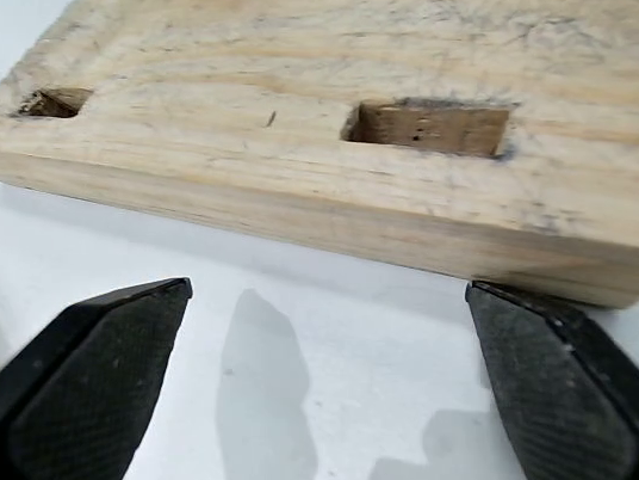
1. By how much does the camera's distance to the board @ (373,38) exceed its distance to point (386,207)?
32 mm.
2. Please tell me the depth of point (321,430) as seen from the camera.
93 mm.
3. Quick one: point (370,354) or point (601,196), which is farther out from the camera?
Point (370,354).
4. what is distance of point (171,324) to the camera
88 mm.
5. What's the depth to point (379,26)?
113 mm.
